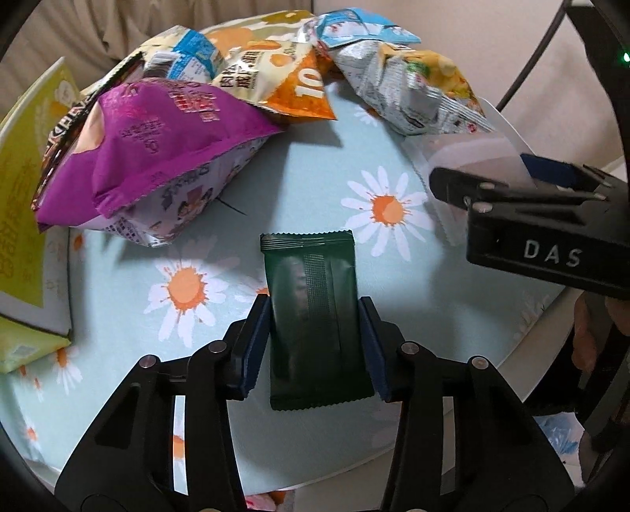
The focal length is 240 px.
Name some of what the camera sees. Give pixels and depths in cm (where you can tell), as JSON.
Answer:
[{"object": "yellow-green box", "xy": [20, 196]}, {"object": "dark green snack packet", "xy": [315, 311], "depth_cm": 11.7}, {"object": "daisy-print tablecloth", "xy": [282, 446], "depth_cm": 9.7}]

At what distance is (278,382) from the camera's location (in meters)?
0.105

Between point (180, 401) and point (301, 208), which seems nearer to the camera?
point (180, 401)

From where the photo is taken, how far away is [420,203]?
16.1 cm

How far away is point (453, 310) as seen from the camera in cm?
12.9

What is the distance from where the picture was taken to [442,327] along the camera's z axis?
0.125m

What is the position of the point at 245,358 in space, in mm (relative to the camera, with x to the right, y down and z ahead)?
(-23, 39, 73)

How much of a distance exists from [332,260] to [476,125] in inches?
6.21

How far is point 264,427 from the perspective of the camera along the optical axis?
4.02 inches

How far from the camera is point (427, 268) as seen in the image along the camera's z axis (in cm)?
14.2

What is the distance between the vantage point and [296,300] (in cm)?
11.9

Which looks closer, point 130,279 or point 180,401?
point 180,401

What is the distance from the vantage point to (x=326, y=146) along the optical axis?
0.184 m

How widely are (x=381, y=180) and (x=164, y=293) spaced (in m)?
0.173

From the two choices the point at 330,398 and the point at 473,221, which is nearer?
the point at 473,221

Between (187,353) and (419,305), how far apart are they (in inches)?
5.62

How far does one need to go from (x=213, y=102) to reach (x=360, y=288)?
0.449ft

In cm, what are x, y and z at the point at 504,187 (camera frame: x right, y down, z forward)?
(8.6, -2.4, 8.1)
